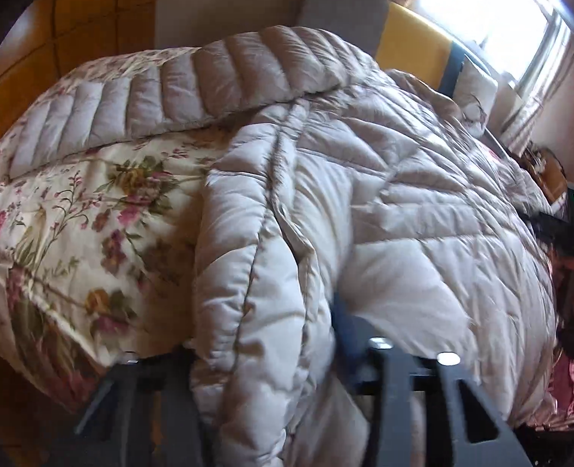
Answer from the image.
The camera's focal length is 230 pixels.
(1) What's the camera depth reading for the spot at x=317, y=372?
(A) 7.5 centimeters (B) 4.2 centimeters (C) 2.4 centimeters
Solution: (A) 7.5 centimeters
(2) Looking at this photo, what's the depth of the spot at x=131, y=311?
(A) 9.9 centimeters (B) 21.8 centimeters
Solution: (A) 9.9 centimeters
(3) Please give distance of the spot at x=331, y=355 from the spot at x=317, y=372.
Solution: 0.8 centimeters.
